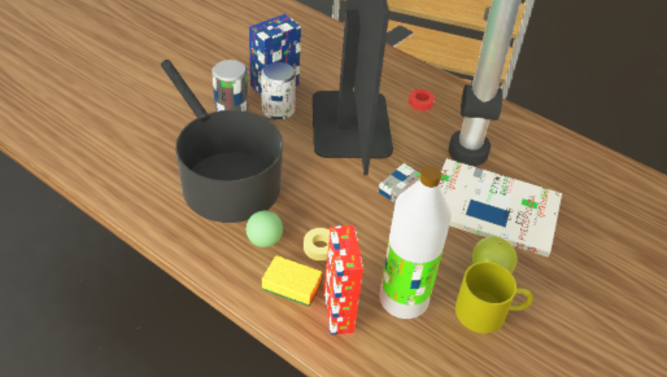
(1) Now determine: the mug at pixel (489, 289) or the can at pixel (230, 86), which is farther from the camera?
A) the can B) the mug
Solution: A
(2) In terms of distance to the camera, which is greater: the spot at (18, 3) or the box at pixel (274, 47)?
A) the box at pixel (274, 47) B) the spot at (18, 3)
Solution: B
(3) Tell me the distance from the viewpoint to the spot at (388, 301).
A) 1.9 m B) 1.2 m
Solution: B
